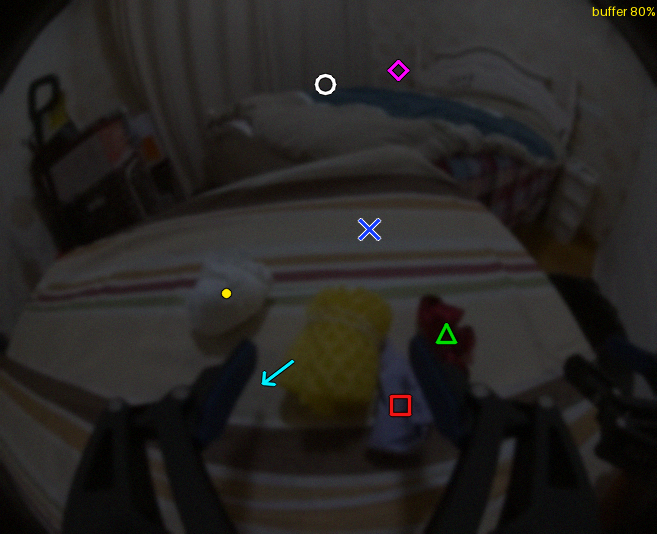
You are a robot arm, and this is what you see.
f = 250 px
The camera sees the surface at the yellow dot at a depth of 144mm.
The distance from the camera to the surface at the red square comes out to 112mm.
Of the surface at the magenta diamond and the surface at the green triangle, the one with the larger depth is the surface at the magenta diamond.
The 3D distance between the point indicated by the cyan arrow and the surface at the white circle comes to 2301mm.
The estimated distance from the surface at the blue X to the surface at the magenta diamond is 2649mm.
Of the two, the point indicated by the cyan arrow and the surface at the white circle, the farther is the surface at the white circle.
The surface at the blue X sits 245mm from the camera.
